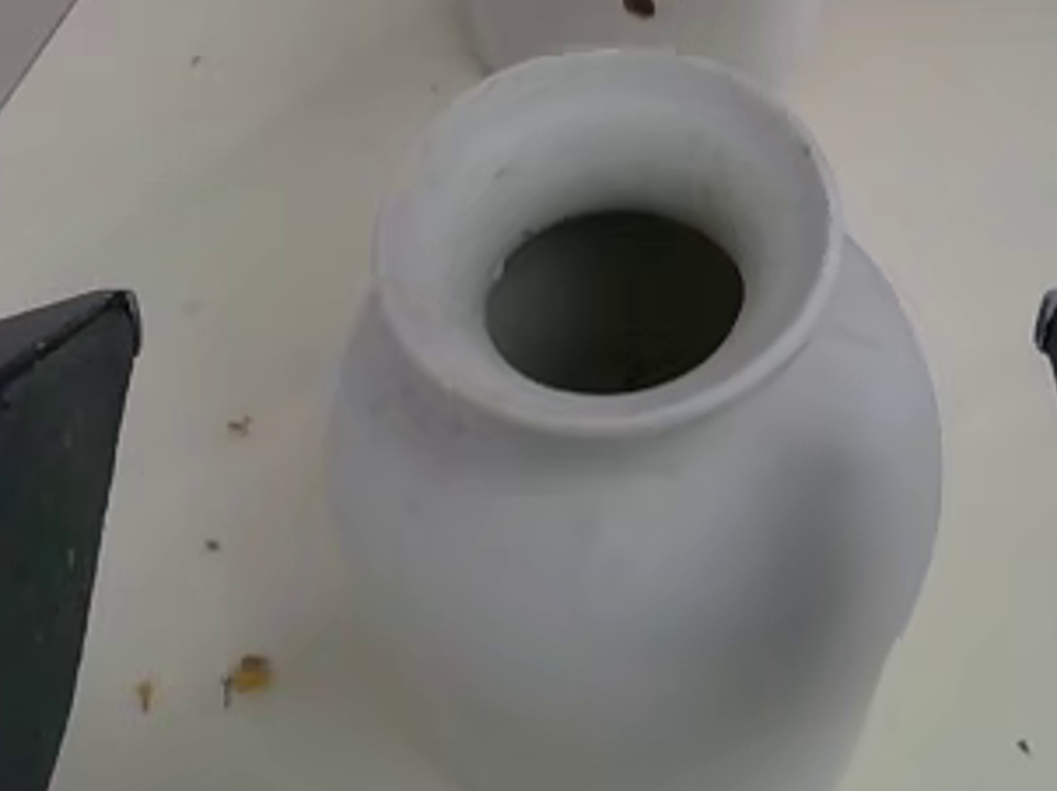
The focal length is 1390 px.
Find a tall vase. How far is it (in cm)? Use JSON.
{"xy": [635, 453], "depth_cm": 12.6}
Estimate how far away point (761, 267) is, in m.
0.131
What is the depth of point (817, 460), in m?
0.132
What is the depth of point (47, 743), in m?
0.083
